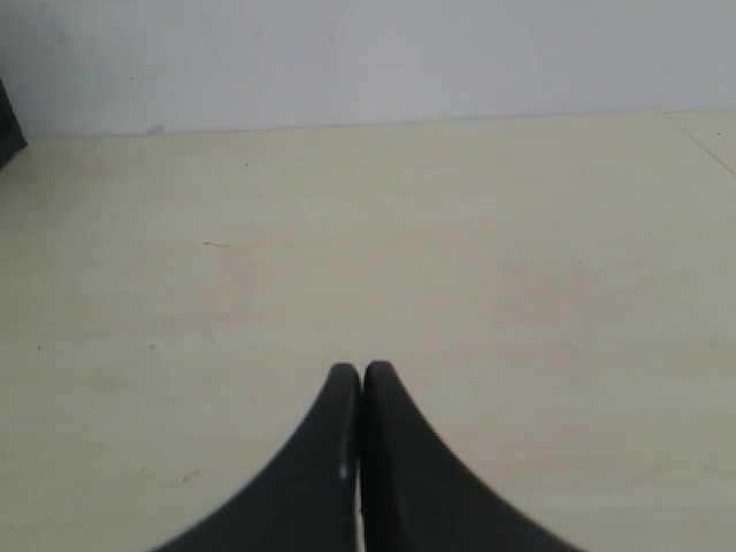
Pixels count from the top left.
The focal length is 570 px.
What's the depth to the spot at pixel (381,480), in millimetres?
78 mm

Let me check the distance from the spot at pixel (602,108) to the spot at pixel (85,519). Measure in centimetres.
63.6 cm

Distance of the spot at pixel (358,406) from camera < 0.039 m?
no

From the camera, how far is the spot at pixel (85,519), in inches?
11.1 in

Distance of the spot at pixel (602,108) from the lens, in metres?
0.663 m

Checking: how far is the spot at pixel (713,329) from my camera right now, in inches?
14.5 in

